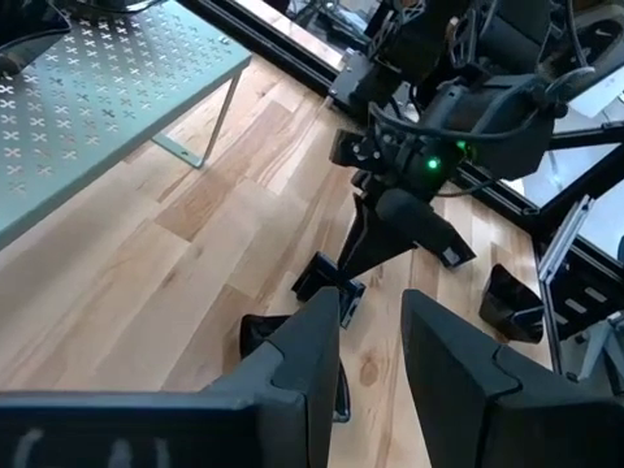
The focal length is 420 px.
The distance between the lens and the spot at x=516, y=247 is 658 millimetres.
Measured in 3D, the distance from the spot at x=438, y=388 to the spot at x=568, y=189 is 698 millimetres.
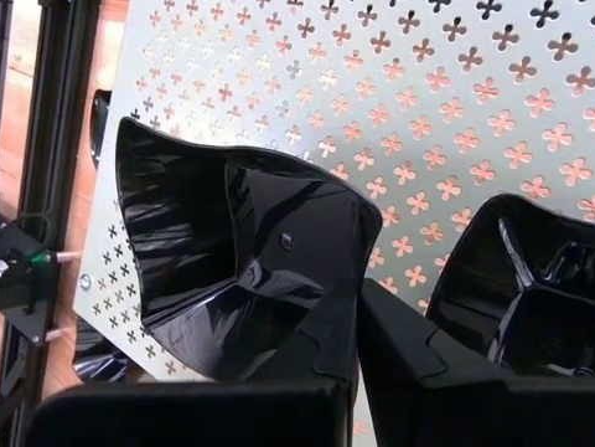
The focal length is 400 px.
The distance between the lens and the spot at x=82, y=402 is 36 millimetres.
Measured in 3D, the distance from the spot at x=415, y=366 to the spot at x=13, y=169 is 651 millimetres.
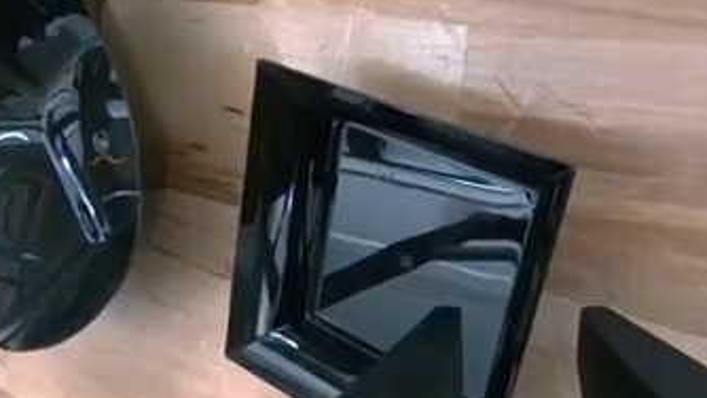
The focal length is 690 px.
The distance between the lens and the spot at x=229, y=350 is 143 millimetres.
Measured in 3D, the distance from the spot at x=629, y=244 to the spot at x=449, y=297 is 32 millimetres.
